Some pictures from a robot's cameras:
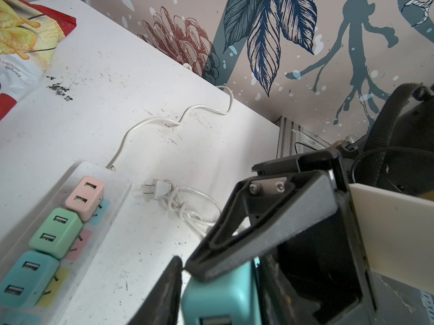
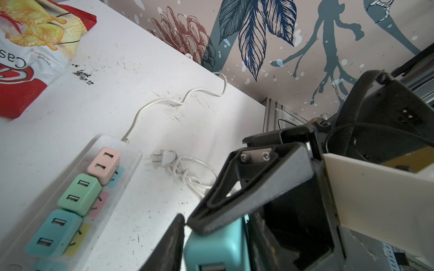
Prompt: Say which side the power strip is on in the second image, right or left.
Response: left

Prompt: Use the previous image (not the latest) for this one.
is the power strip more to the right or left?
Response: left

